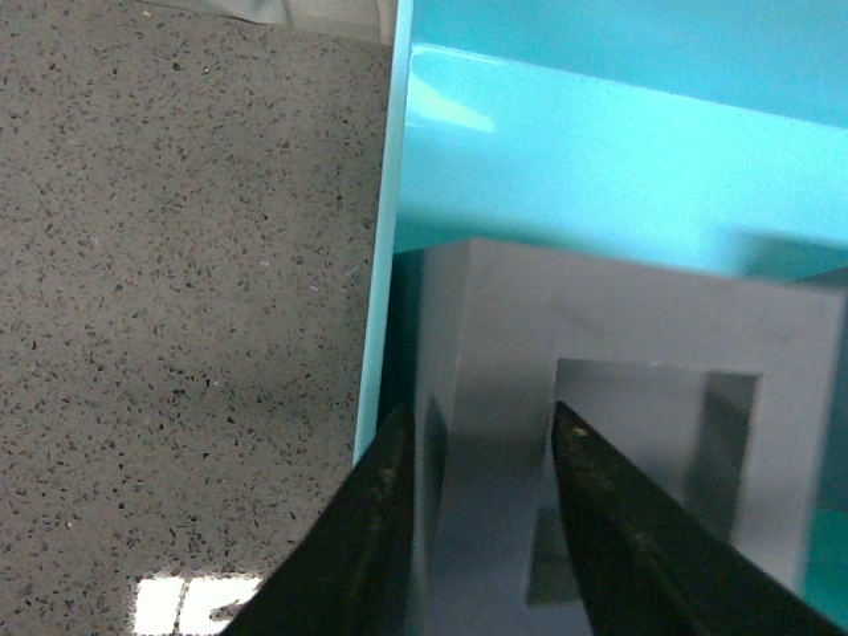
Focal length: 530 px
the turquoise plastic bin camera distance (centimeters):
26.1
